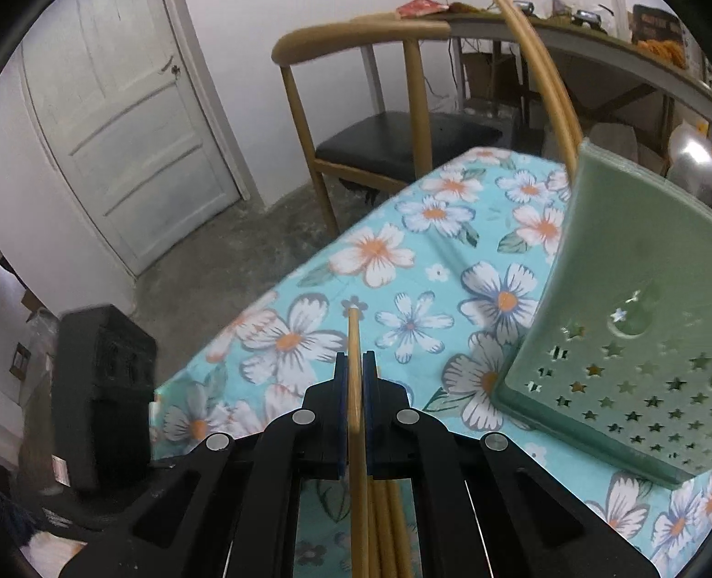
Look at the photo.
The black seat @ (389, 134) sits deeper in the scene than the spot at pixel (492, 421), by 20.0 inches.
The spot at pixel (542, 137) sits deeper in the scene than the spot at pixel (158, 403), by 20.0 inches.
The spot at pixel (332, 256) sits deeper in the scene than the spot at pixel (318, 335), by 1.7 inches.
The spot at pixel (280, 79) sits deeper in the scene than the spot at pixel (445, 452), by 37.3 inches.
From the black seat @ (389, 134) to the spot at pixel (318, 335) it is 24.8 inches.
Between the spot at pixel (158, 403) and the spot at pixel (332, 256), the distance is 7.7 inches.
